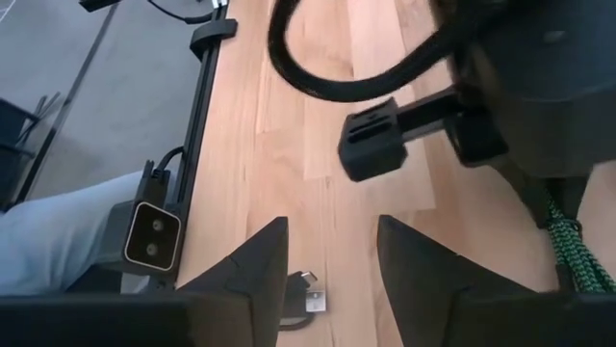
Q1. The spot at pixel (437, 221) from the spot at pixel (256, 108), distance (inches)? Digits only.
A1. 7.4

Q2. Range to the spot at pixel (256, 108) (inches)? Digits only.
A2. 11.7

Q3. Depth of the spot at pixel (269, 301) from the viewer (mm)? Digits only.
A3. 71

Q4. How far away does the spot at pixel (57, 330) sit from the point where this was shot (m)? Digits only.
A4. 0.034

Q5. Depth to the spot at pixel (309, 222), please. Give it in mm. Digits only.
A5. 229

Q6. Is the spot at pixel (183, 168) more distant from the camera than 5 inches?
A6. yep

